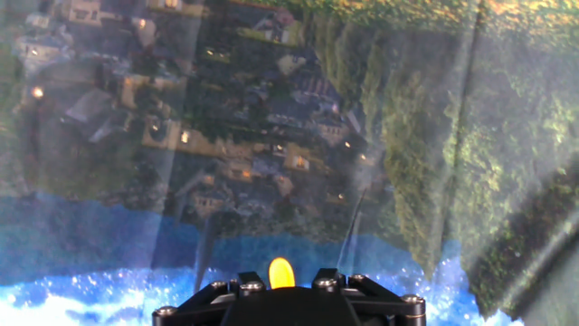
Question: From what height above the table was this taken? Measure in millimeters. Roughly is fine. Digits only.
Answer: 297

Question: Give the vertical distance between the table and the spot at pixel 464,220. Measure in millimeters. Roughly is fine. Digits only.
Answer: 0

